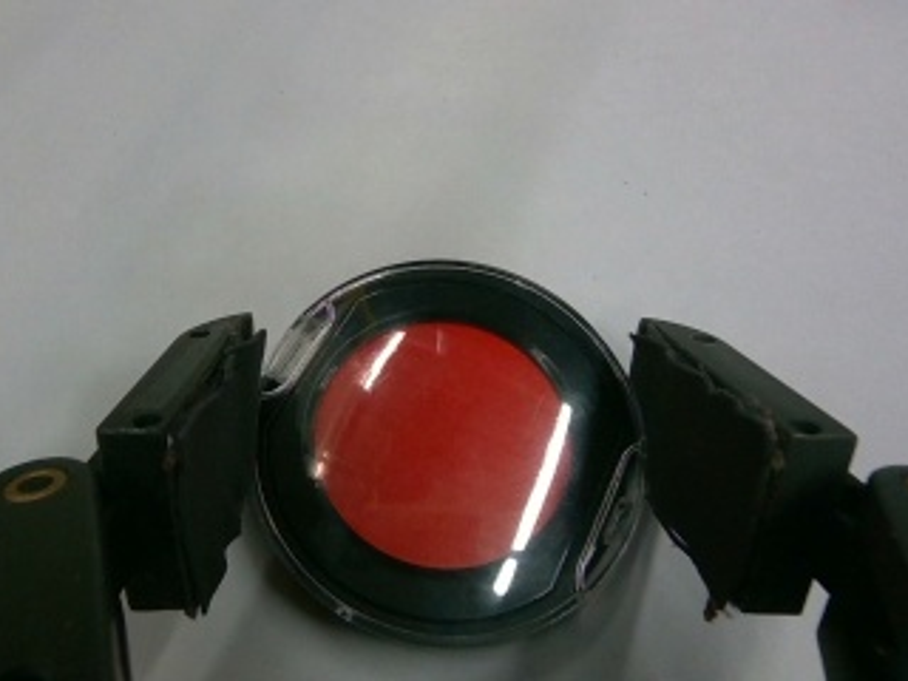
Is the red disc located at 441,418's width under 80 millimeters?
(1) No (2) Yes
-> (2)
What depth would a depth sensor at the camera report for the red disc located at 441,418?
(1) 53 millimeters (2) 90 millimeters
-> (2)
